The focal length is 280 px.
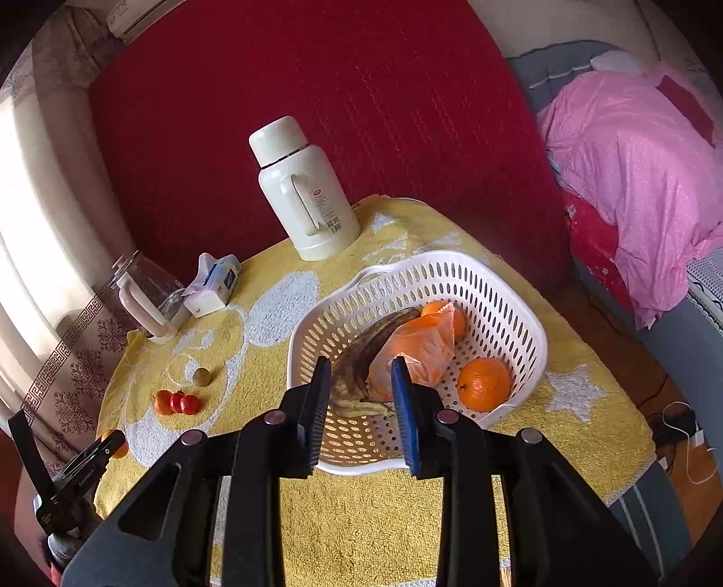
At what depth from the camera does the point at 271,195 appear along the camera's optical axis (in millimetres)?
410

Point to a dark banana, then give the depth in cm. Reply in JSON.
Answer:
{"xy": [361, 361], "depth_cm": 21.5}

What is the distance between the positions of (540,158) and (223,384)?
4.014 feet

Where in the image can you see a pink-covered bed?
(631, 149)

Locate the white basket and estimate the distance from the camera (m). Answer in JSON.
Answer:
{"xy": [520, 312], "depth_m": 0.153}

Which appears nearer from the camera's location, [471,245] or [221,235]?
[471,245]

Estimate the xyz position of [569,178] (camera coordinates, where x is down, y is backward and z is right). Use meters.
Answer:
(-0.486, -0.826, 0.875)

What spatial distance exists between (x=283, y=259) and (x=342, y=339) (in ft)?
1.064

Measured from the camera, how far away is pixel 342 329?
0.837 feet

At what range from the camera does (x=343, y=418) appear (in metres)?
0.198

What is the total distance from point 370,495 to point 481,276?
184 mm

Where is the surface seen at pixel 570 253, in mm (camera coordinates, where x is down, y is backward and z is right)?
(-193, -974, 953)

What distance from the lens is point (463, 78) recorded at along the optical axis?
0.732 m

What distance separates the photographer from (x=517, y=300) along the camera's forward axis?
0.156 m

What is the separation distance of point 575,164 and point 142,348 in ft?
5.122

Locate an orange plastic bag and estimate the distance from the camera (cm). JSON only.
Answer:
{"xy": [415, 348], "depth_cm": 18.2}

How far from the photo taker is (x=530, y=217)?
0.920m

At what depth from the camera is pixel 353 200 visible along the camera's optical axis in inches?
36.39

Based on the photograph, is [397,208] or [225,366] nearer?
[225,366]

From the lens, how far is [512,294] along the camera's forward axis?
162 mm

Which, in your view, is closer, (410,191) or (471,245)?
(471,245)
